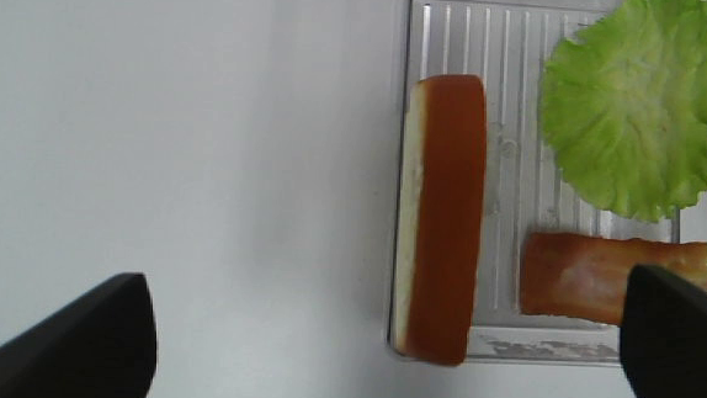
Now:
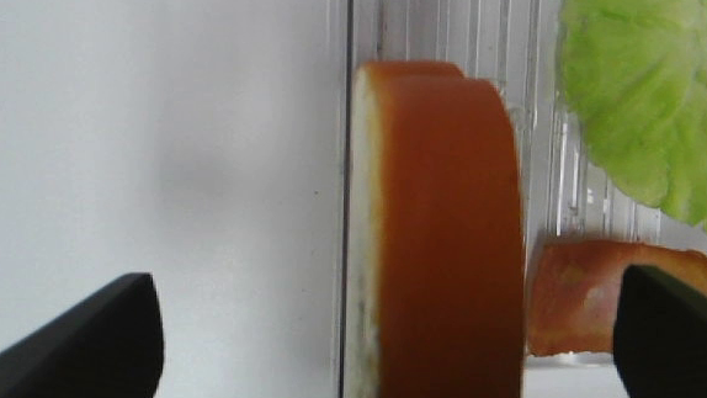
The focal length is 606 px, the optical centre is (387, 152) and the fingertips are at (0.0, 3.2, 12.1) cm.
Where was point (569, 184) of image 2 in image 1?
[547, 194]
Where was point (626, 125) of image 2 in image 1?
[584, 154]
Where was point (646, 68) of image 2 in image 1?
[594, 115]
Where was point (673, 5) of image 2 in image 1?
[609, 76]
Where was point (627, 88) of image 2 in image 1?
[583, 128]
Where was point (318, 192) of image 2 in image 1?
[377, 193]
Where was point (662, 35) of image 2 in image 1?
[603, 94]
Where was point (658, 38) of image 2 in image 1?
[601, 97]
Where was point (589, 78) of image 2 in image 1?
[558, 122]
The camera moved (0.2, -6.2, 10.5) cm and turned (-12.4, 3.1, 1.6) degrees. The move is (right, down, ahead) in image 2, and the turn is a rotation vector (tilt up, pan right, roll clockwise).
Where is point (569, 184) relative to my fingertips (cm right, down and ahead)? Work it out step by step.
Same point in image 1: (547, 194)
Lens distortion: small
Corrected for the turn = (547, 194) rotated by (12.4, -3.1, -1.6) degrees = (513, 58)
Parallax in y = 58 - 184 = -126 px
Pixels from centre = 58 - 152 = -94 px
Depth = (focal length · move down - pixels from centre · move ahead) / parallax = (606 · (-6.2) - (-94) · 10.5) / (-126) = (-3757.2 - (-987)) / (-126) = -2770.2 / (-126) = 22.0 cm
Right of the camera = (x - centre x) · depth / focal length = (569 - 387) · 22.0 / 606 = 6.6 cm
Down from the camera = (y - centre y) · depth / focal length = (184 - 152) · 22.0 / 606 = 1.2 cm
From the fingertips = (right, down, depth) - fingertips = (6.6, 1.2, 22.0) - (0.0, 3.2, 12.1) = (6.6, -2.0, 9.9) cm
Would the fingertips close on that exact spot? no
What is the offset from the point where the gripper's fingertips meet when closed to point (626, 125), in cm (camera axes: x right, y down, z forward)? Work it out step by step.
Same point in image 1: (584, 154)
Lens distortion: small
Corrected for the turn = (584, 154) rotated by (12.4, -3.1, -1.6) degrees = (551, 17)
Parallax in y = 17 - 125 = -108 px
Pixels from centre = 17 - 152 = -135 px
Depth = (focal length · move down - pixels from centre · move ahead) / parallax = (606 · (-6.2) - (-135) · 10.5) / (-108) = (-3757.2 - (-1417.5)) / (-108) = -2339.7 / (-108) = 21.7 cm
Right of the camera = (x - centre x) · depth / focal length = (626 - 387) · 21.7 / 606 = 8.6 cm
Down from the camera = (y - centre y) · depth / focal length = (125 - 152) · 21.7 / 606 = -1.0 cm
From the fingertips = (right, down, depth) - fingertips = (8.6, -1.0, 21.7) - (0.0, 3.2, 12.1) = (8.6, -4.2, 9.6) cm
Would the fingertips close on that exact spot? no
